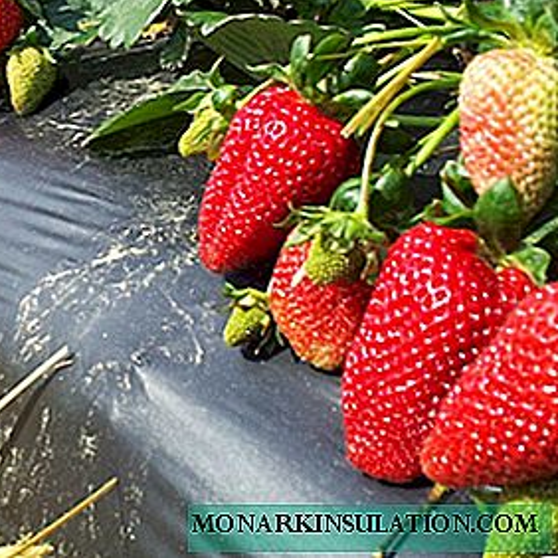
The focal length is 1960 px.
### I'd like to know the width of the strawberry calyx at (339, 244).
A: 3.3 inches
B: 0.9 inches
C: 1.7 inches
B: 0.9 inches

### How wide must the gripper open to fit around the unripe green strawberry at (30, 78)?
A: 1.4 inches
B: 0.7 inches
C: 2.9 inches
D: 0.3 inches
B: 0.7 inches

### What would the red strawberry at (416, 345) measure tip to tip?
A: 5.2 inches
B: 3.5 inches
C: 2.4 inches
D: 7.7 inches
C: 2.4 inches

